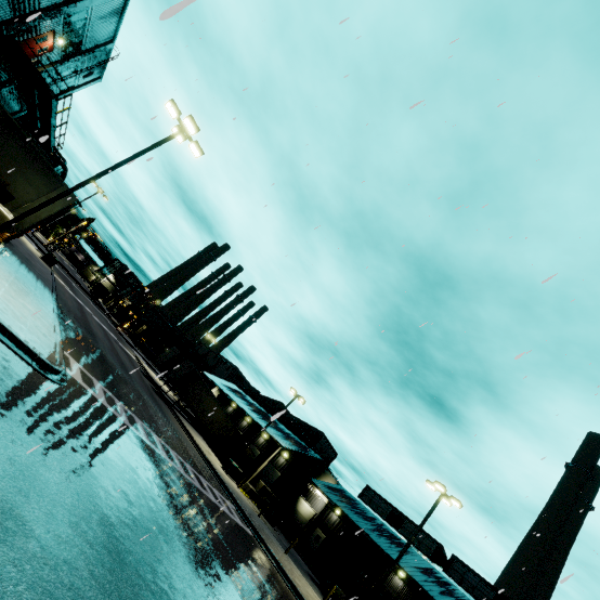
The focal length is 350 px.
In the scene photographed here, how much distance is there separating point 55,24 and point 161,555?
91.2 feet

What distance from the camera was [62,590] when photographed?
448cm

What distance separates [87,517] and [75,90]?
128ft

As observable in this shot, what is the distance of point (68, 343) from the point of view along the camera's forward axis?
17.4 metres

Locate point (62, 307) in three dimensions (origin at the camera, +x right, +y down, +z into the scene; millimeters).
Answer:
(-17435, 611, 25592)

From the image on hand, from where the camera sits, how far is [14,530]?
463 centimetres

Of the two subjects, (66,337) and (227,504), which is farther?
(227,504)

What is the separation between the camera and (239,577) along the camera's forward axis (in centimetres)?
1142

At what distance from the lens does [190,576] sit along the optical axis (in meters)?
8.16

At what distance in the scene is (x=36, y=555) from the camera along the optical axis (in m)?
4.60

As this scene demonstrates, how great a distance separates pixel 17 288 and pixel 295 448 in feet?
95.7

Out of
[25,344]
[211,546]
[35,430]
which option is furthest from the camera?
[211,546]

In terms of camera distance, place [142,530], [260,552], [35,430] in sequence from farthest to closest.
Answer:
[260,552], [142,530], [35,430]

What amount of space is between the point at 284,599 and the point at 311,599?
5.20 m

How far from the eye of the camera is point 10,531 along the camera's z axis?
4.55 metres

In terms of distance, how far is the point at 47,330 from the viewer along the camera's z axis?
14.1 meters

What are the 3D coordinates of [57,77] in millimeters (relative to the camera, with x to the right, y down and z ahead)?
(-19243, -17572, 28727)

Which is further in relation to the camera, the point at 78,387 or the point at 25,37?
the point at 25,37

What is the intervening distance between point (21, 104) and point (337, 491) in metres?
47.3

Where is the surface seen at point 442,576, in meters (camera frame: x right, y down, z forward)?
(12.79, 24.94, 29.73)

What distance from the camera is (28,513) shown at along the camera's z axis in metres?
5.12

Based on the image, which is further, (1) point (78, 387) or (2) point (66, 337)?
(2) point (66, 337)

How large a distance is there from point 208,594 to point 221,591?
1.05 meters
